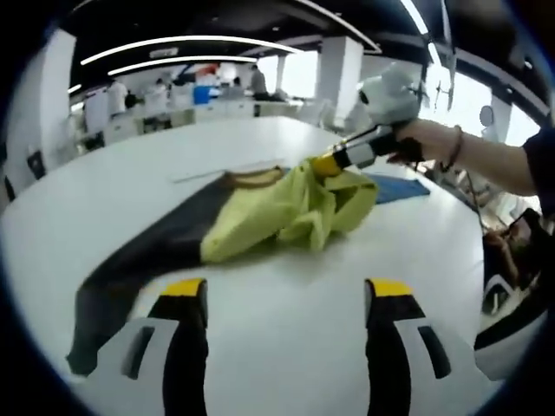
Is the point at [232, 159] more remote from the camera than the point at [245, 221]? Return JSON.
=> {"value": true}
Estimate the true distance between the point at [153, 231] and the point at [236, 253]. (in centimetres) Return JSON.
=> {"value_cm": 13.2}
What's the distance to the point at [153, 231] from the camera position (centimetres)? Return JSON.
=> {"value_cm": 20.9}
